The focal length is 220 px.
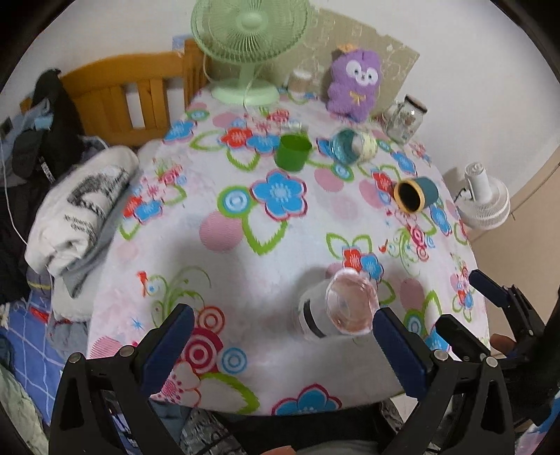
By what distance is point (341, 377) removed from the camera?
20.7 centimetres

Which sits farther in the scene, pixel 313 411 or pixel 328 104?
pixel 328 104

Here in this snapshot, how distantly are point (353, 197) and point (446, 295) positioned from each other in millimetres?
250

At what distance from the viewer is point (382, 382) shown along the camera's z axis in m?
0.210

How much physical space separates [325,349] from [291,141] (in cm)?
30.2

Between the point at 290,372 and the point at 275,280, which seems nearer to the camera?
the point at 290,372

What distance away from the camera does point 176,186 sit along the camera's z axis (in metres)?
0.276

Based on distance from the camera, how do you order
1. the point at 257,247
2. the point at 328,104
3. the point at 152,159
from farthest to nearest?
1. the point at 328,104
2. the point at 152,159
3. the point at 257,247

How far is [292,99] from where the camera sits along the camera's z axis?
47.9 cm

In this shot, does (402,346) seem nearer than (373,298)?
Yes

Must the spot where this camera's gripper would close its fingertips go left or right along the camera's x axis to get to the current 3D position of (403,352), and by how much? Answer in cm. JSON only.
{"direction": "right", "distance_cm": 5.2}

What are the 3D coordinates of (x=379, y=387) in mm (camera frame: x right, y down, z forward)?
(123, 179, 206)

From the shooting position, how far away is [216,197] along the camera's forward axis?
0.282 metres

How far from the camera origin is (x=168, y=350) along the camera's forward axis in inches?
3.04

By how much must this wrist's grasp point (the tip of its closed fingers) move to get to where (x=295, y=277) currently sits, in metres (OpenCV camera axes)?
(0.016, 0.004, 0.123)

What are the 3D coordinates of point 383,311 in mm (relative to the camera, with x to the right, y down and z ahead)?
(52, 35, 99)

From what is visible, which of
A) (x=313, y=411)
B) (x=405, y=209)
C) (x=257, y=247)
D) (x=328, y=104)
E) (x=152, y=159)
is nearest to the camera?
(x=313, y=411)

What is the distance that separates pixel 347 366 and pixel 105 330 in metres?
0.284

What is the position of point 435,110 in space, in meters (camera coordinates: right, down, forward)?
(0.535, -0.467, 0.492)

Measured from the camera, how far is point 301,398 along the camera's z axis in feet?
0.614

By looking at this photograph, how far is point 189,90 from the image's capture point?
0.455 meters

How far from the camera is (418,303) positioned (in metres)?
0.275

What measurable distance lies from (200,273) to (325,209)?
0.198 m

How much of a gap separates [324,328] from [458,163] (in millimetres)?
1008

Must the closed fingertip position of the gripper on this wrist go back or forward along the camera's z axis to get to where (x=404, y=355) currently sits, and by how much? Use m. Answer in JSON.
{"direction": "back", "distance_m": 0.059}

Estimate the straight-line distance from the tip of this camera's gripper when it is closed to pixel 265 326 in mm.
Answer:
105

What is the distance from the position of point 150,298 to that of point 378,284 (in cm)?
29.0
